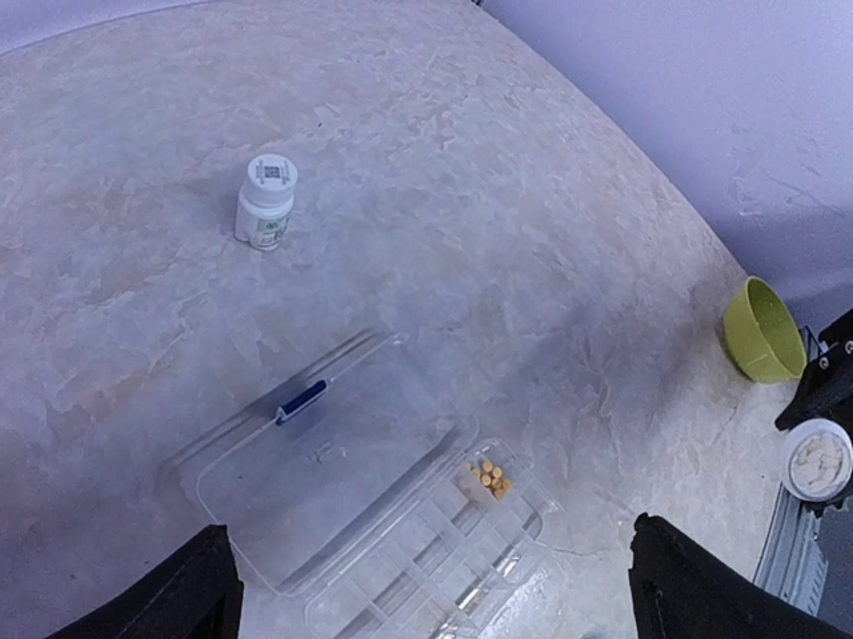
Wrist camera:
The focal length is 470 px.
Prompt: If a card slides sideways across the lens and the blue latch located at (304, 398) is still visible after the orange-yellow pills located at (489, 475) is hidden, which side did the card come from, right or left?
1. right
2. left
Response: 1

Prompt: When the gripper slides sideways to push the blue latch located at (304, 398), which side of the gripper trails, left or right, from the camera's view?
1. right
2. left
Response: 1

